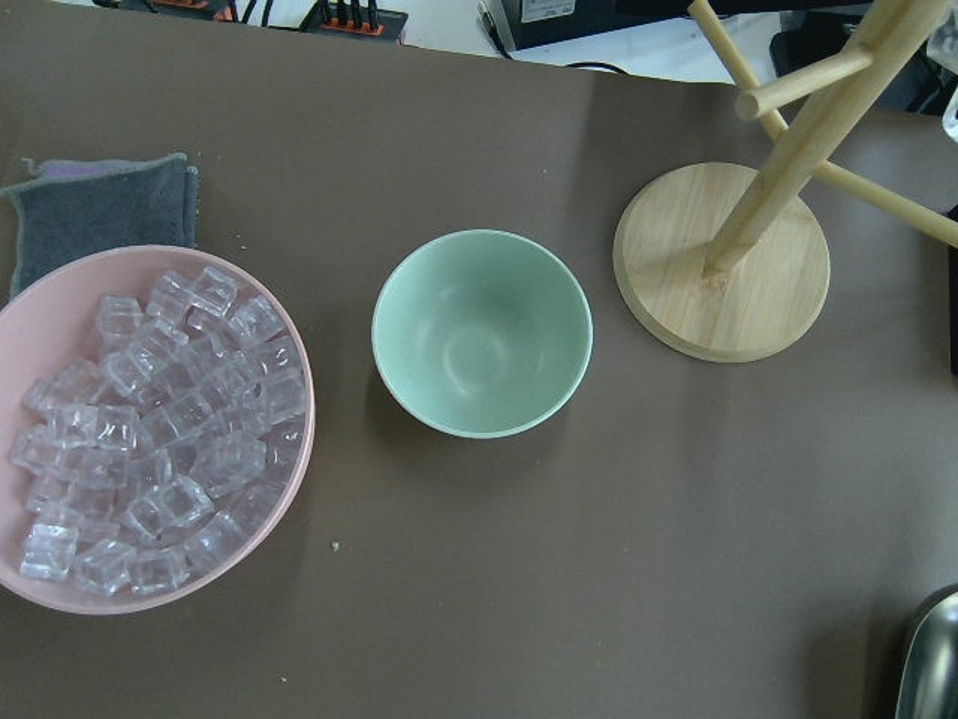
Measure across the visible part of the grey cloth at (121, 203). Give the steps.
Actual span ~ 13.2 cm
Opposite edges: (18, 232), (198, 182)
Apparent span = sqrt((198 - 18)**2 + (232 - 182)**2) = 187 px
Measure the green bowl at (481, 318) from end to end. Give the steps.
Actual span ~ 13.3 cm
Opposite edges: (373, 334), (592, 334)
Apparent span = 592 - 373 = 219 px
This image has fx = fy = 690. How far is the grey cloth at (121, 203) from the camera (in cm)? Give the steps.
Distance from the camera = focal length * actual span / apparent span = 690 * 13.2 / 187 = 48.7 cm
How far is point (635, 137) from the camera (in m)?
0.525
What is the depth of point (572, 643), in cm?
42.3
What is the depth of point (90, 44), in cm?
55.1
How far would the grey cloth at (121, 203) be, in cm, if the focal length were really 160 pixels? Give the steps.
Distance from the camera = focal length * actual span / apparent span = 160 * 13.2 / 187 = 11.3 cm
